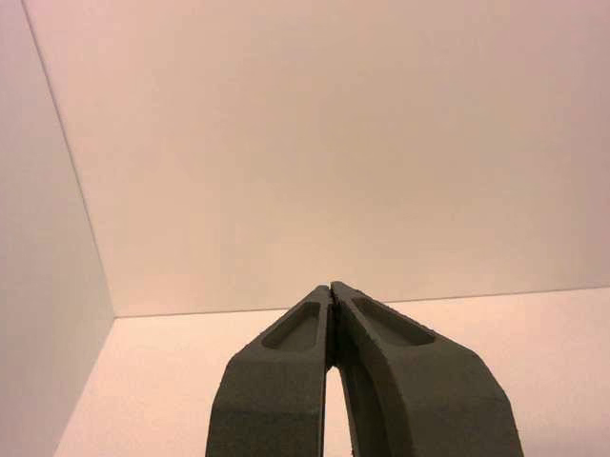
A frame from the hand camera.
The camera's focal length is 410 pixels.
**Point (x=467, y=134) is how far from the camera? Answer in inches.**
23.0 in

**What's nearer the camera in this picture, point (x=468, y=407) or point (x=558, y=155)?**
point (x=468, y=407)

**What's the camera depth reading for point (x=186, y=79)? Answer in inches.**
20.5 in

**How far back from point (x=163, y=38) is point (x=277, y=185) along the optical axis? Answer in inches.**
4.1 in

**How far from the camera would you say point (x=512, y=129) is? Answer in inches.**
23.1 in

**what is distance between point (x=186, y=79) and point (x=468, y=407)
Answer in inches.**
20.9 in

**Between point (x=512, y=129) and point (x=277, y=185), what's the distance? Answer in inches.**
13.5 in

